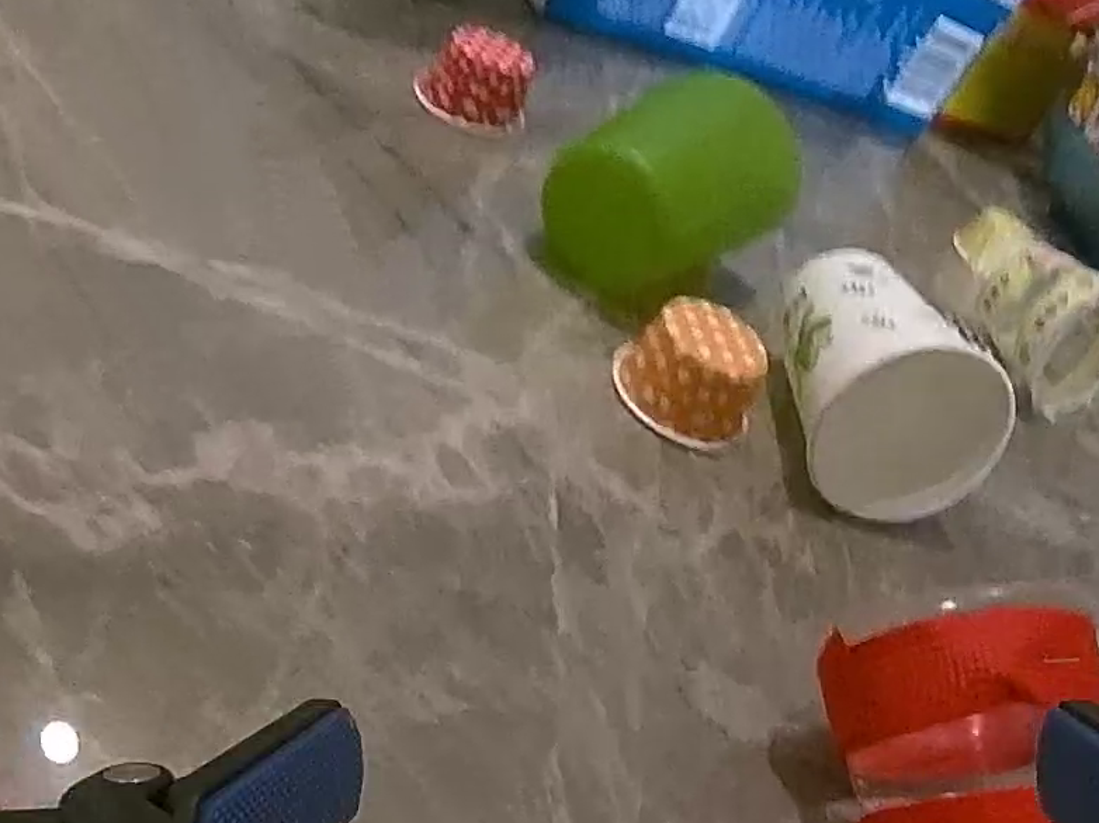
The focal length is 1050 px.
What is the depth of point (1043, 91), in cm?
78.3
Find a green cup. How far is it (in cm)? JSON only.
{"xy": [685, 173], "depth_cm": 35.1}
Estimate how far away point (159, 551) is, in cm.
21.7
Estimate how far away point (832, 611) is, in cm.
31.5
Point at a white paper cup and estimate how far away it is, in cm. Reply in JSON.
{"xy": [904, 407], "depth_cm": 32.8}
